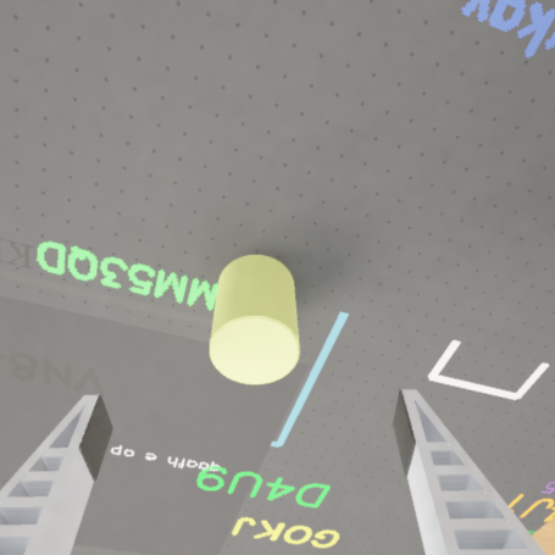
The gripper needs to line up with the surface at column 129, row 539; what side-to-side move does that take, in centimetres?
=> 8.9 to the left
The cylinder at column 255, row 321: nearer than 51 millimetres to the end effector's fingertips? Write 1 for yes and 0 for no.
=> 1
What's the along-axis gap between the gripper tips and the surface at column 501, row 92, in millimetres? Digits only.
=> 71
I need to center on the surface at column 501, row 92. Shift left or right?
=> right
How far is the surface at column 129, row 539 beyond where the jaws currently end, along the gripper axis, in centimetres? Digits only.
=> 6.2
